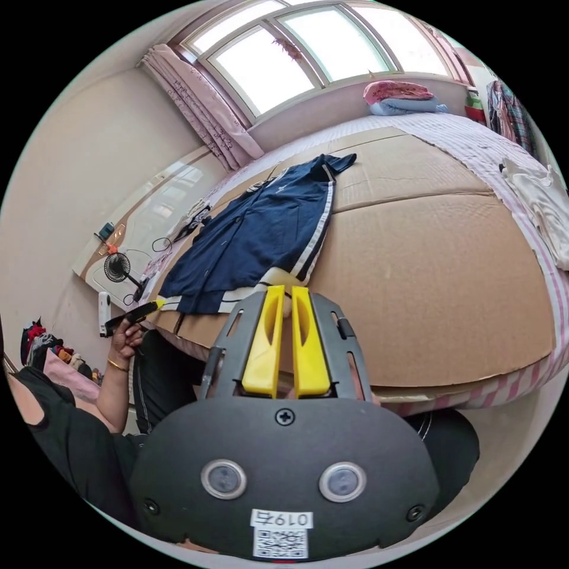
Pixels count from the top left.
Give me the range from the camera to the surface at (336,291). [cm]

20.7 cm.

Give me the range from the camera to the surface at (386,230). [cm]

21.4 cm.

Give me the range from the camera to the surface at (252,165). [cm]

157.7 cm.

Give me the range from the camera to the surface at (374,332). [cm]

15.7 cm.

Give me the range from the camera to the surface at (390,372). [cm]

12.8 cm.

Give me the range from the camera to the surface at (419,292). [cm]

14.9 cm.

